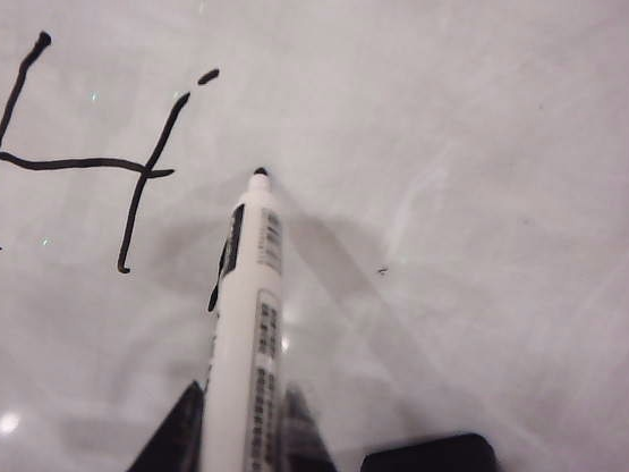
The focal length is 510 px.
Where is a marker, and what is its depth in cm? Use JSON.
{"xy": [253, 314], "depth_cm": 10.8}
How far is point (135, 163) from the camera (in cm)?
17.9
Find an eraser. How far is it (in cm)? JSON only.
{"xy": [428, 455], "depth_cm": 18.5}
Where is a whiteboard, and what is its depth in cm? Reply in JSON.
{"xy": [462, 98], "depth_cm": 15.1}
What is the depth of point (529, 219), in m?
0.158
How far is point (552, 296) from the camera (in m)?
0.165
